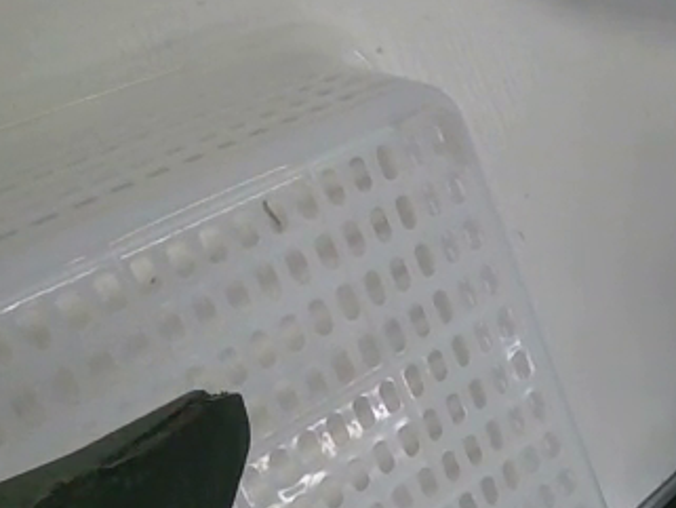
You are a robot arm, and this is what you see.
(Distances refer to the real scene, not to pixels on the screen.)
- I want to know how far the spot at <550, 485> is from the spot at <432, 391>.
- 6.0 centimeters or so.
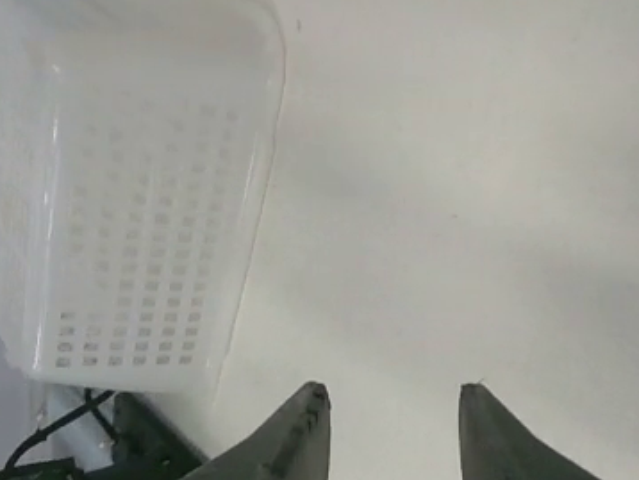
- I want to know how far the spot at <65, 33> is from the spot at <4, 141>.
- 7.9 centimeters or so.
